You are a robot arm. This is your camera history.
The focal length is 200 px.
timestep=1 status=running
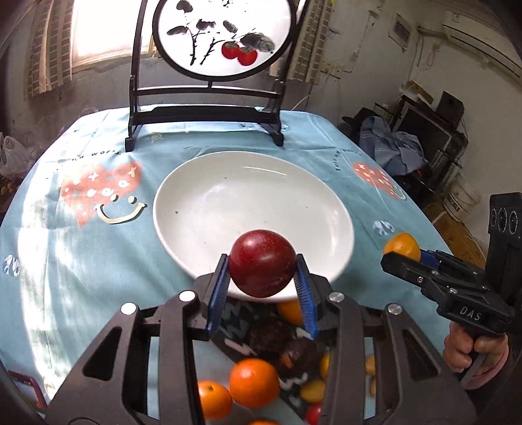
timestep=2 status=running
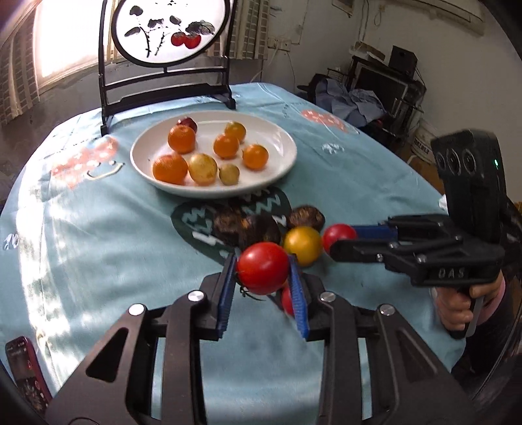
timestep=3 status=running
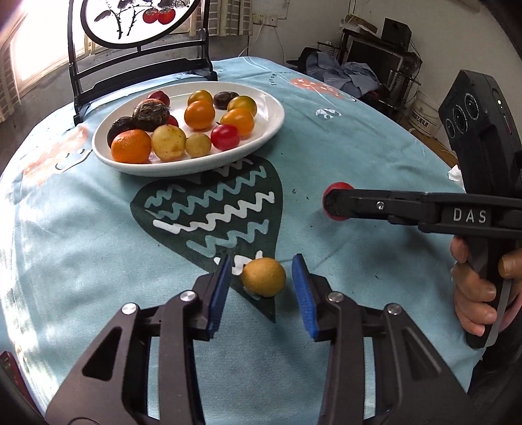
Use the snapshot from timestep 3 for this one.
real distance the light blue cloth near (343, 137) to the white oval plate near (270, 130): 14.4 cm.
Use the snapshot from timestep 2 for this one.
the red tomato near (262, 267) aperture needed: 3.1 cm.
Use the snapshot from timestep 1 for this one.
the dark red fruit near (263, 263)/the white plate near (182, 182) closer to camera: The dark red fruit.
